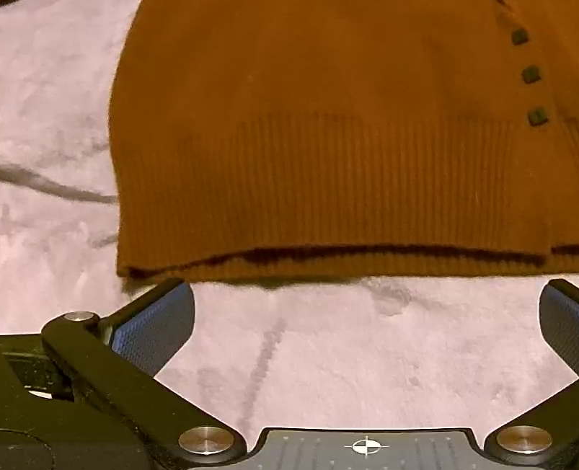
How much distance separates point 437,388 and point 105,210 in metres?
0.195

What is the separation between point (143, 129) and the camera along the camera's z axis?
0.931 ft

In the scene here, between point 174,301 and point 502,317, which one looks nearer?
point 174,301

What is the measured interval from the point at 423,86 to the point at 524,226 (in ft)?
0.299

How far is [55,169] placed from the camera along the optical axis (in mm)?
295

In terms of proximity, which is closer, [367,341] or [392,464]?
[392,464]

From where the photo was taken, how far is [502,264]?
235 millimetres

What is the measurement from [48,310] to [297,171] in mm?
153

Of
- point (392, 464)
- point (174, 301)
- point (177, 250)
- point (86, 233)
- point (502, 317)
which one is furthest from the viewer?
point (86, 233)

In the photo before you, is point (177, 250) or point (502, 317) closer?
point (502, 317)

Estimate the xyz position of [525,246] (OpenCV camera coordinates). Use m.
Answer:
(0.106, 0.007, 0.229)

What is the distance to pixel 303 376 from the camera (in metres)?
0.238

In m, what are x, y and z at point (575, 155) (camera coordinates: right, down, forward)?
(0.141, -0.037, 0.238)

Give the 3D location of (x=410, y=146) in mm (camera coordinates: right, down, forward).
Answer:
(58, -42, 252)

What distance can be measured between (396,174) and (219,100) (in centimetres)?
10.4

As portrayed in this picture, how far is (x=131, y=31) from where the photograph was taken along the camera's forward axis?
307 mm

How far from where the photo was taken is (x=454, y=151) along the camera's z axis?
248 mm

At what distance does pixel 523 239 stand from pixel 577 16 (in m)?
0.155

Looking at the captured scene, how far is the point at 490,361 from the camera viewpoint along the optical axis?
22.6 centimetres

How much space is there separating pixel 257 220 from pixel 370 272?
2.26 inches

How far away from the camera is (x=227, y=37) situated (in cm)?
30.1

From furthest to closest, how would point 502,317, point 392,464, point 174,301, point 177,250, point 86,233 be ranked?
1. point 86,233
2. point 177,250
3. point 502,317
4. point 174,301
5. point 392,464

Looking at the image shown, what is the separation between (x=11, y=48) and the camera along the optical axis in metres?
0.346
